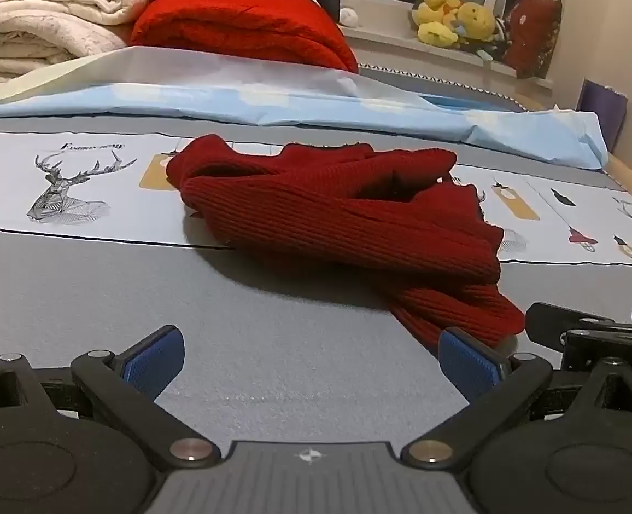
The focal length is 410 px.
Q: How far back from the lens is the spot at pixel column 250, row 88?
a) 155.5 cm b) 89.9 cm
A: b) 89.9 cm
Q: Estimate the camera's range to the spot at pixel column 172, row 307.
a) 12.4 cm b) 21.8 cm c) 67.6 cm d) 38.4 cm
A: d) 38.4 cm
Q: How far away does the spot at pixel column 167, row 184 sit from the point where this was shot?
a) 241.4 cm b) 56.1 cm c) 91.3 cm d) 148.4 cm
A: b) 56.1 cm
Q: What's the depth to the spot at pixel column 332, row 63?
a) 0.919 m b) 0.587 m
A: a) 0.919 m
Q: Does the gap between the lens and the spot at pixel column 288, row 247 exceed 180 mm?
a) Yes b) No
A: a) Yes
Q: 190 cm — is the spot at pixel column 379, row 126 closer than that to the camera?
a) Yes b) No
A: a) Yes
